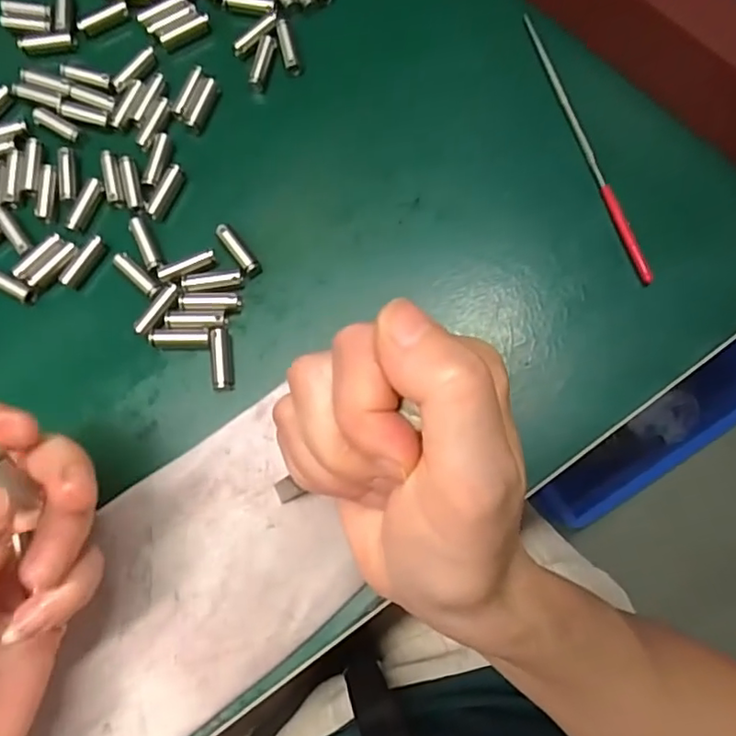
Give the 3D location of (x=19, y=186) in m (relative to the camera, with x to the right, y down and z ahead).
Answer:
(-0.154, -0.080, 0.263)

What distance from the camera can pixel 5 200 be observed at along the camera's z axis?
0.862 feet

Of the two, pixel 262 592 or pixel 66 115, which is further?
pixel 66 115

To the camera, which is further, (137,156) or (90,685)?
(137,156)

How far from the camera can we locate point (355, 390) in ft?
0.48

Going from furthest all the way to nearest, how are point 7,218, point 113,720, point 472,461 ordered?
1. point 7,218
2. point 113,720
3. point 472,461

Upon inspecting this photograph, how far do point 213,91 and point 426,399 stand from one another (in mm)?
205

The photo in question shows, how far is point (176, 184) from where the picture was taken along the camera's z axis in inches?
10.33

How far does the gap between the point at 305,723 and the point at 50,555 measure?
10.34 inches

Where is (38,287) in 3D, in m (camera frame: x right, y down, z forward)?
(-0.140, -0.034, 0.253)

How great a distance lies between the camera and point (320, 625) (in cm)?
21.7

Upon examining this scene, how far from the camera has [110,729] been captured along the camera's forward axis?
0.21 metres

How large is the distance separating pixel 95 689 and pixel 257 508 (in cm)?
8.6

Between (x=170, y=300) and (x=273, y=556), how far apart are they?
0.368 ft

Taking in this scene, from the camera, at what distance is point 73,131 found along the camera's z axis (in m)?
0.27

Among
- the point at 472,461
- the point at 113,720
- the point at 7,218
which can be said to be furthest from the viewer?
the point at 7,218

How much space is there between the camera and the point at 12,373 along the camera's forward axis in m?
0.53

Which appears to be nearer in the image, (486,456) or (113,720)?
(486,456)

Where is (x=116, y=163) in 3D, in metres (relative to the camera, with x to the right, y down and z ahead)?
(-0.111, -0.090, 0.263)

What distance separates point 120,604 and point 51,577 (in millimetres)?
59

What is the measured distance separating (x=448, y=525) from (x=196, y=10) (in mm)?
264

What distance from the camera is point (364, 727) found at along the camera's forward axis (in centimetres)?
31.9

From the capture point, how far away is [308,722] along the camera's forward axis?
1.202 ft
